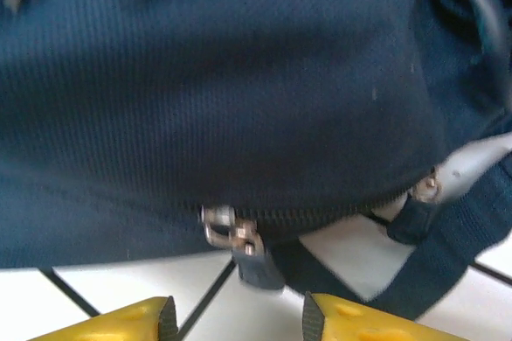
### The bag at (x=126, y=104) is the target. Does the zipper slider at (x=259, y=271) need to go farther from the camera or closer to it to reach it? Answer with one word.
Closer

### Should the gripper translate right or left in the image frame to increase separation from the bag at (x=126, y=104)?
Right

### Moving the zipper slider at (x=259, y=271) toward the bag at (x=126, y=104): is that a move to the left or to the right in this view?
Left

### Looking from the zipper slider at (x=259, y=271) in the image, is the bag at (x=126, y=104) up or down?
Up

